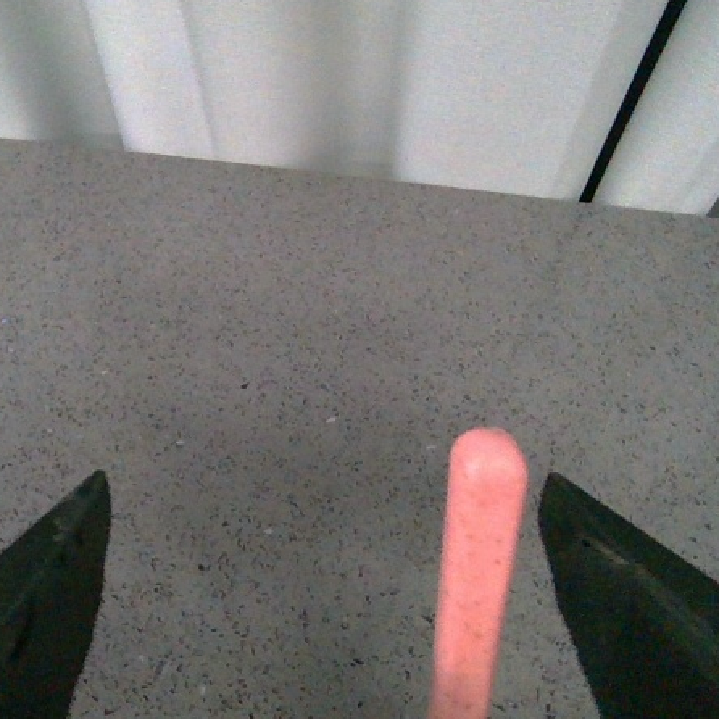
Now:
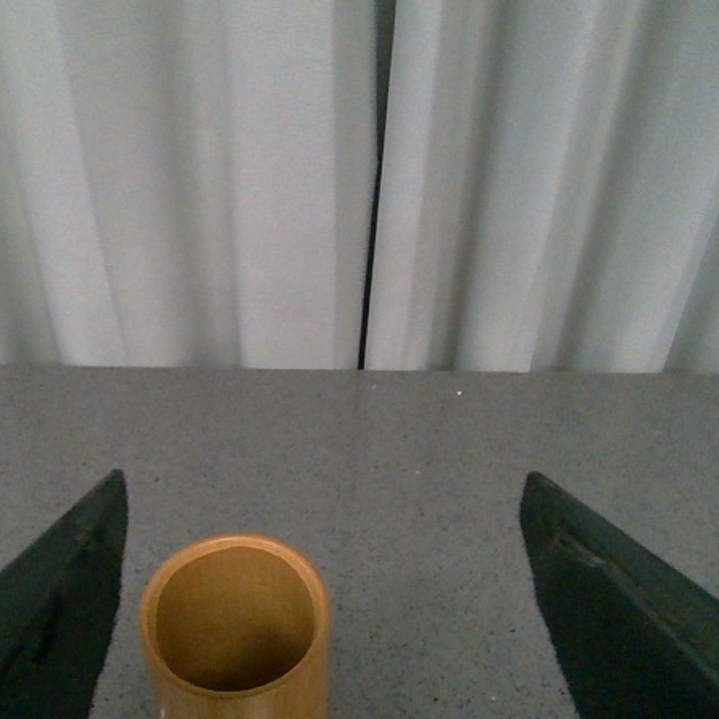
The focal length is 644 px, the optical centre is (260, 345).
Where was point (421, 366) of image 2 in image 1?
[700, 210]
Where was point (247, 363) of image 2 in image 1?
[403, 174]
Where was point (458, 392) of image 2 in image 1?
out of view
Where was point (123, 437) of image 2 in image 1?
[198, 295]
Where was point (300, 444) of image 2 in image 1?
[489, 345]
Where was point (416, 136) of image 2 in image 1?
out of view
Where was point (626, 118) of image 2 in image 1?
out of view
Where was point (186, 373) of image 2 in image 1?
[304, 182]
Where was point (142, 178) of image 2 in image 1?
out of view
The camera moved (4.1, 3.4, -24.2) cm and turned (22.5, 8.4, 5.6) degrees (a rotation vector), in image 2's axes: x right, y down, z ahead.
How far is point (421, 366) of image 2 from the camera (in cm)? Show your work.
Same point in image 1: (700, 210)
Lens distortion: small
With the camera's turn undone = (700, 210) rotated by (-22.5, -8.4, -5.6) degrees = (566, 432)
Disparity in x = 566 - 421 = 145 px
Pixels from centre = 566 - 260 = 306 px
Depth = (focal length · move right - pixels from centre · move ahead) / disparity = (644 · 4.1 - 306 · (-24.2)) / 145 = (2640.4 - (-7405.2)) / 145 = 10045.6 / 145 = 69.3 cm
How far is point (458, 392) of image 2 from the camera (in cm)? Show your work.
Same point in image 1: out of view, so can't triangulate
Depth by eye ≈ 62.9 cm
